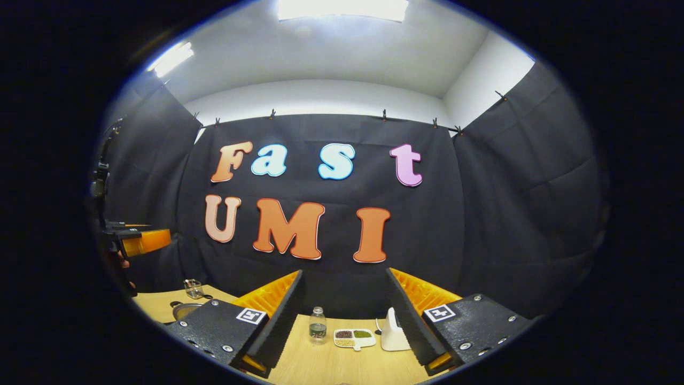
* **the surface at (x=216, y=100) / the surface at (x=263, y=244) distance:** 242 cm.
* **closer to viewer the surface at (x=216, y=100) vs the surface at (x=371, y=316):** The surface at (x=371, y=316).
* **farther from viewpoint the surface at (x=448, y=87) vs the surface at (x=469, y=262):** The surface at (x=448, y=87).
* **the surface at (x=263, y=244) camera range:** 69 cm.
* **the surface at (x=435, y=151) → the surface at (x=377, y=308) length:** 92 cm.
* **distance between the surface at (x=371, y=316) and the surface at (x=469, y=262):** 55 cm.
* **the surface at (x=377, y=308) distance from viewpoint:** 64 cm.
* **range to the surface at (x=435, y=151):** 74 cm.
